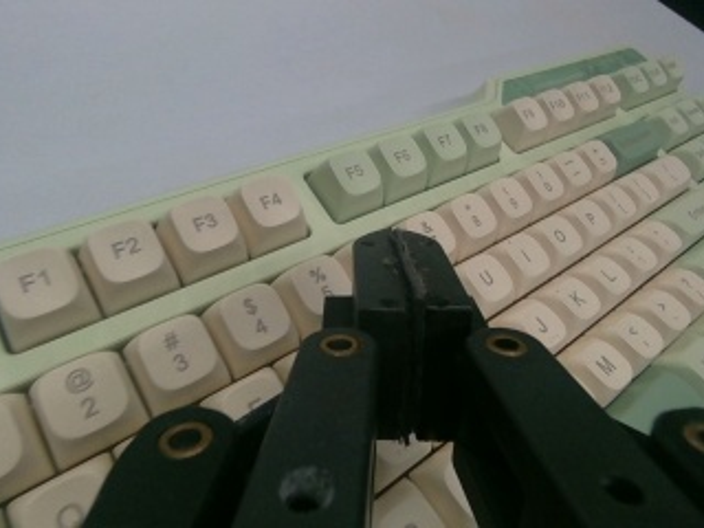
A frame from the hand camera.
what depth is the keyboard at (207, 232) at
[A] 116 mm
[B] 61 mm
A
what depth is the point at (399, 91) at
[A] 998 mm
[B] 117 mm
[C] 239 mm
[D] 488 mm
C
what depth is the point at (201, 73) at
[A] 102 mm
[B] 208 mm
B
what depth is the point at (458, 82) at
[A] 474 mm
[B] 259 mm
B
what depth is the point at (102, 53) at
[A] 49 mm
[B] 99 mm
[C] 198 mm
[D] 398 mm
C
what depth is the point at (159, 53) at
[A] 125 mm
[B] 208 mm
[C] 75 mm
B
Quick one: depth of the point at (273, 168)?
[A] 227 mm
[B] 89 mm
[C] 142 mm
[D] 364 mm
C
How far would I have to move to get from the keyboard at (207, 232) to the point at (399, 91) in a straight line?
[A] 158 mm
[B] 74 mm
A
